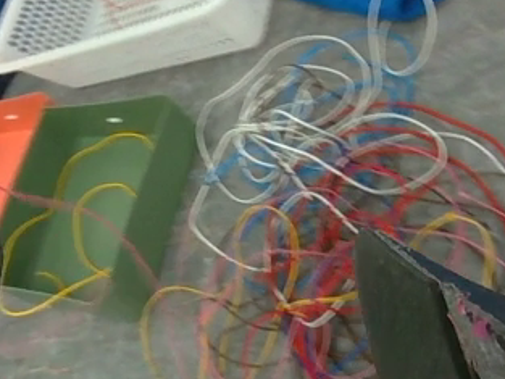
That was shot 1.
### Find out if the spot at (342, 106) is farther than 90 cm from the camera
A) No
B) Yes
A)

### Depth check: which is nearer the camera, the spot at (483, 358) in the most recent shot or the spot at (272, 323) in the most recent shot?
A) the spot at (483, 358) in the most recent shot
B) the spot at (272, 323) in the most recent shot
A)

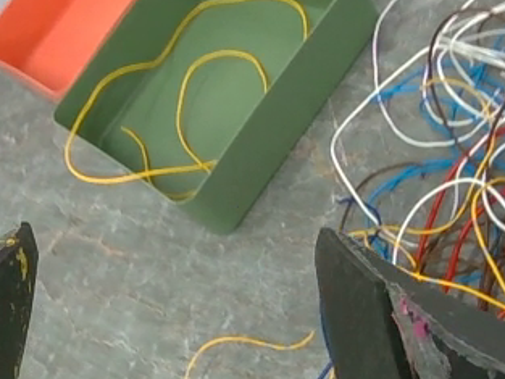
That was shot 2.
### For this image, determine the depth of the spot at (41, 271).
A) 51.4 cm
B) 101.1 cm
A)

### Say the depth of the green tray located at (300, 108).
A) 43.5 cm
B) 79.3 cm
A)

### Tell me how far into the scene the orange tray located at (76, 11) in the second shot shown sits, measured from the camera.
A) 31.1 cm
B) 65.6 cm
B)

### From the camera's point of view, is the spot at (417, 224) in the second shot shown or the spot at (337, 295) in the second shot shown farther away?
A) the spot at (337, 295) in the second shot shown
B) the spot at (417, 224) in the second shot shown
B)

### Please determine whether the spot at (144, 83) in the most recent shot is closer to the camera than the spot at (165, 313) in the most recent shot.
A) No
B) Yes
A)

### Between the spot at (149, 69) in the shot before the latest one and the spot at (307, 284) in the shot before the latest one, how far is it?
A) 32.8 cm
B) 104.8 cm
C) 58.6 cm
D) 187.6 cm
A)

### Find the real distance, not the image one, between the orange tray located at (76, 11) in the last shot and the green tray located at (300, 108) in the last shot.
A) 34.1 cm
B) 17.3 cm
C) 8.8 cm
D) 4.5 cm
A)

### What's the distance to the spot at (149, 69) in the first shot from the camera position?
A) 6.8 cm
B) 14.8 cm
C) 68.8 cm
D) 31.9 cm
C)

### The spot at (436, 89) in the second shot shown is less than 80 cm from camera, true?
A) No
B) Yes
B)

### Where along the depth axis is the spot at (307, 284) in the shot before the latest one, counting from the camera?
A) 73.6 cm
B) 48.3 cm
B)

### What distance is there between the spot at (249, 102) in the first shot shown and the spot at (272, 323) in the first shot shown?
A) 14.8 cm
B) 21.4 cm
B)

